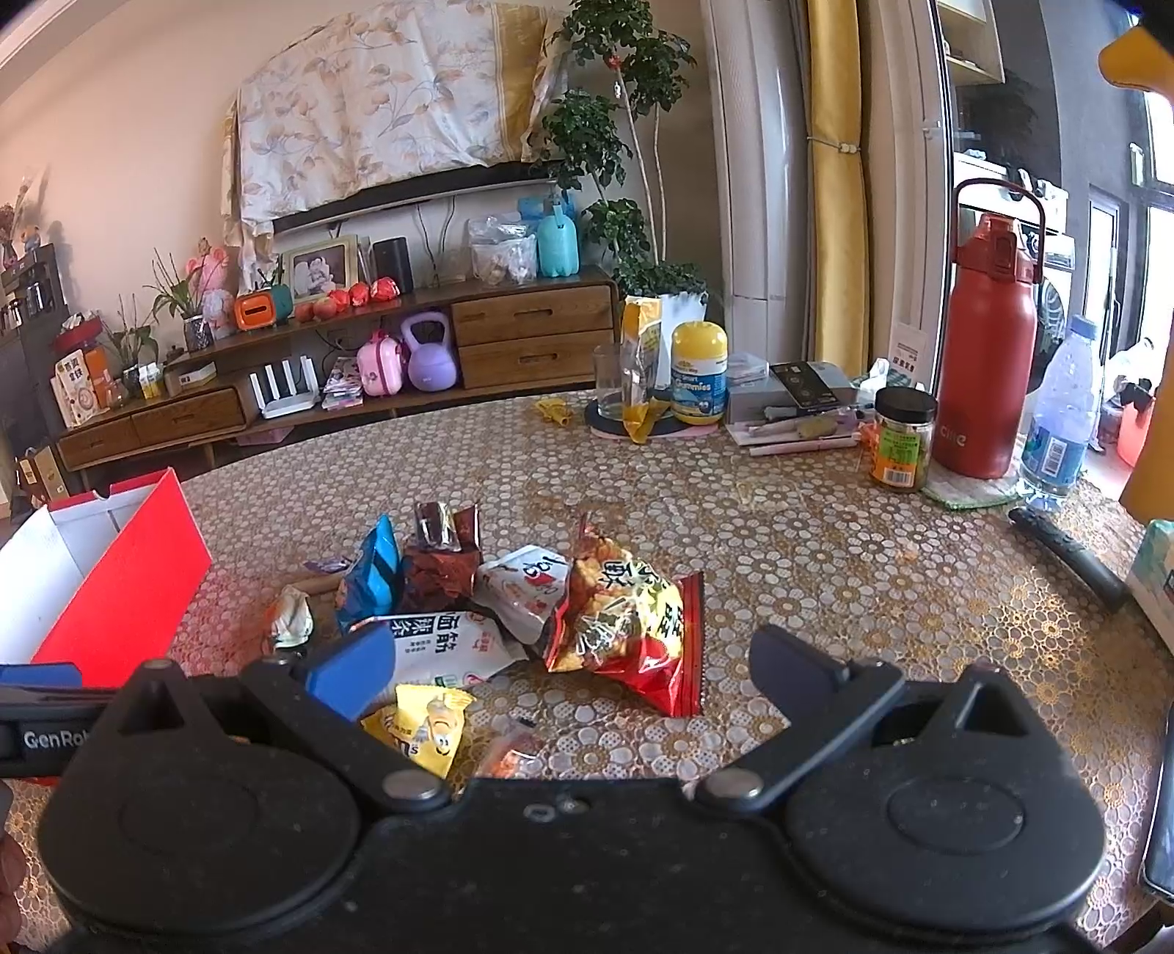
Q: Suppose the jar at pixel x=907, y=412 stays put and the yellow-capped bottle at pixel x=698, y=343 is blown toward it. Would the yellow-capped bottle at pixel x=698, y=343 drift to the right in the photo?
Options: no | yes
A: yes
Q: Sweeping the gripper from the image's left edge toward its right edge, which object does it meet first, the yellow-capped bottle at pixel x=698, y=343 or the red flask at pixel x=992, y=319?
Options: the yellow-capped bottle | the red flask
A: the yellow-capped bottle
